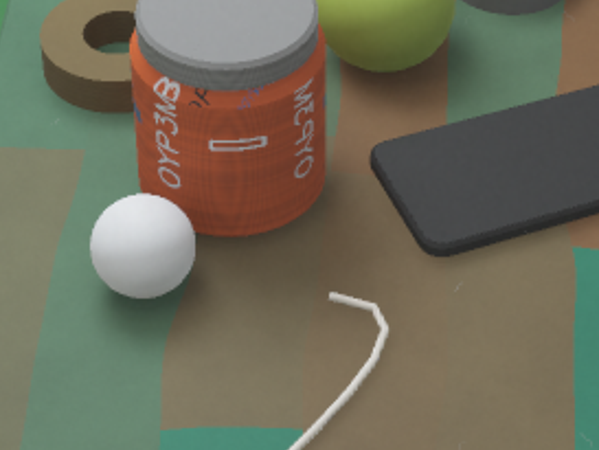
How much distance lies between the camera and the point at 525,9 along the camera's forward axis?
106.6 centimetres

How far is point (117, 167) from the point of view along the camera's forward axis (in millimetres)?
989

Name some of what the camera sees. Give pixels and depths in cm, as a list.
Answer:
- phone (547, 163): 97.7 cm

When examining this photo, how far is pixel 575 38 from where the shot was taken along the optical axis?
1054mm

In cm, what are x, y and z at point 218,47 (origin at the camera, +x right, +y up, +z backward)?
(-3.3, 7.2, -89.5)

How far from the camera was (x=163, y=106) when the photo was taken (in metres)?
0.909

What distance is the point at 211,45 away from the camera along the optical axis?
2.941 feet

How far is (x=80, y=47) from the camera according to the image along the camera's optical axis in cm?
102.0

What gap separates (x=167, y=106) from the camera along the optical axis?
2.978ft

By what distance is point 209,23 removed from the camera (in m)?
0.907
